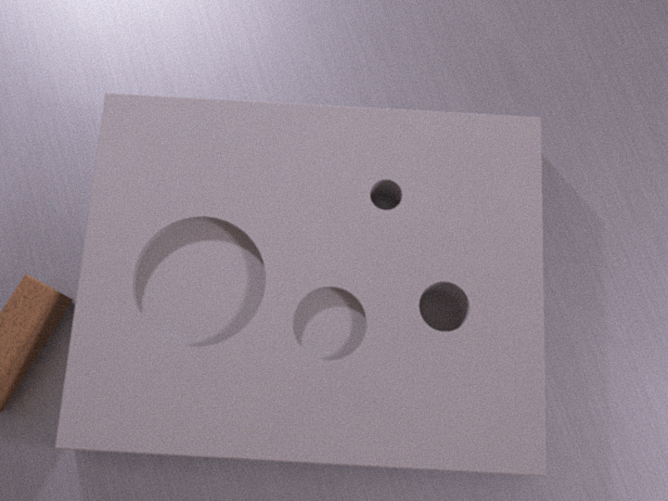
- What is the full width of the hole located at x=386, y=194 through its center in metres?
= 0.013
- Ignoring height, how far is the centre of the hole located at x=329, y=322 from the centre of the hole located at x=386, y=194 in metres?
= 0.058
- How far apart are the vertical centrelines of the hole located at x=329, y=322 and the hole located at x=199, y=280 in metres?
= 0.055
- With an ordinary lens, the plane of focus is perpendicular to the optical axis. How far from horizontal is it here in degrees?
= 14
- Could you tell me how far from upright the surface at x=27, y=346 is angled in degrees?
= 1
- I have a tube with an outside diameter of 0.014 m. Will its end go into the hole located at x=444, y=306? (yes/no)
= yes
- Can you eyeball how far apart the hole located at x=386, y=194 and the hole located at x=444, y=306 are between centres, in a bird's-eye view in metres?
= 0.052
